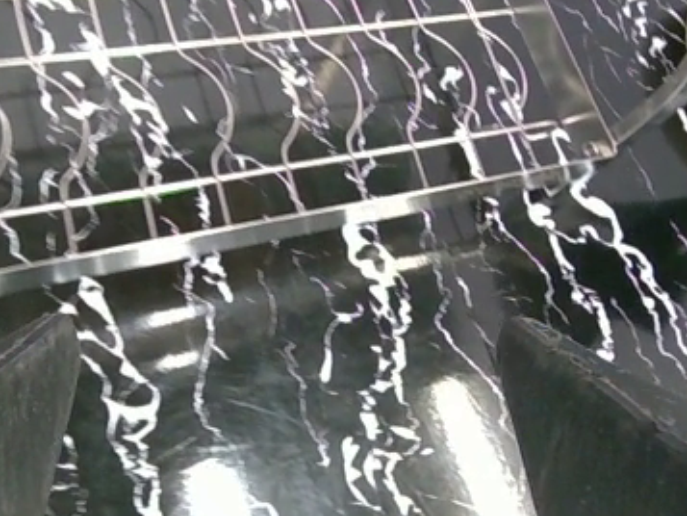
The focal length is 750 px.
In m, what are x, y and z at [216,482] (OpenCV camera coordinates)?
(-0.064, 0.113, 0.376)

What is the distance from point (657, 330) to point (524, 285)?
9.7 centimetres

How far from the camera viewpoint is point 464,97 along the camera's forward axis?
0.512 meters

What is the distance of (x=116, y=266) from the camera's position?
15.35 inches

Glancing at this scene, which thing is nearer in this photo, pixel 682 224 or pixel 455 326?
pixel 455 326

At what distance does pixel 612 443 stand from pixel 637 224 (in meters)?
0.452

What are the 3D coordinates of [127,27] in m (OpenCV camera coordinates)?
(-0.132, -0.141, 0.448)

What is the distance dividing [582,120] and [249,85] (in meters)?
0.239

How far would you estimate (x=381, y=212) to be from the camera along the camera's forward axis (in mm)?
458

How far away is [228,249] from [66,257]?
0.088 metres

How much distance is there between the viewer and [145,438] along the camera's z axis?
0.372 meters

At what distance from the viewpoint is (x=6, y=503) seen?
110 mm

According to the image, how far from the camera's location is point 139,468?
14.43 inches

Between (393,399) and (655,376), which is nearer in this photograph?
(393,399)

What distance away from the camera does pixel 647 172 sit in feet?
1.775

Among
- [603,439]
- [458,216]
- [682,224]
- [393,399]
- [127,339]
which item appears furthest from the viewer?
[682,224]

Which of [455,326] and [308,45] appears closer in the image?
[455,326]

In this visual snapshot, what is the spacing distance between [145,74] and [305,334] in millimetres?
182

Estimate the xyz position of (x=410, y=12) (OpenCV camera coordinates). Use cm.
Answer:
(4.7, -17.1, 52.3)

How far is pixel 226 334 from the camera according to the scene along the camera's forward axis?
40.4cm

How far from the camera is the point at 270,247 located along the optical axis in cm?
43.0

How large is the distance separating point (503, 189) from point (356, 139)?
10.2cm

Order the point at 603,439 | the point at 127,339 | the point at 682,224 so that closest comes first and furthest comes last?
1. the point at 603,439
2. the point at 127,339
3. the point at 682,224
